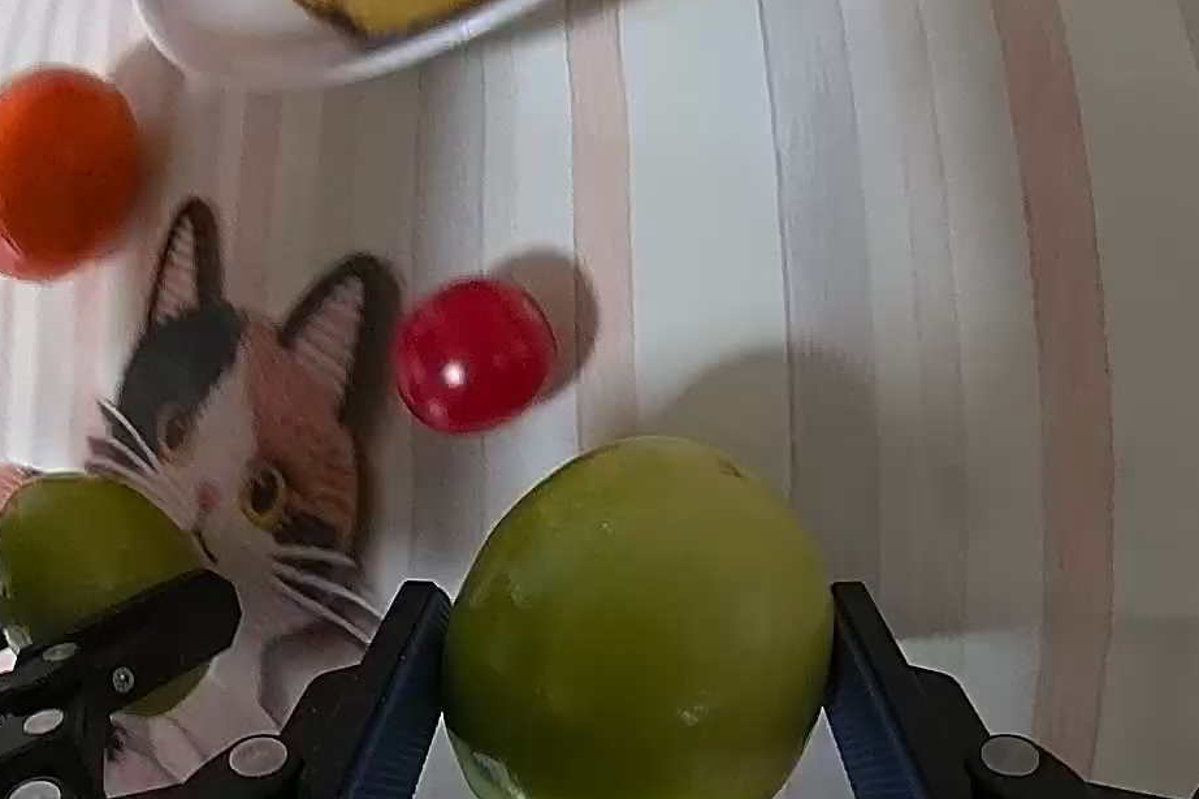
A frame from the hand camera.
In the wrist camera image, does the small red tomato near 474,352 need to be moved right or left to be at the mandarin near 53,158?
left
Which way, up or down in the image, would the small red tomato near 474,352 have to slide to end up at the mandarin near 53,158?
up
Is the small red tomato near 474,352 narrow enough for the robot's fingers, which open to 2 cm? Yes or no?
no
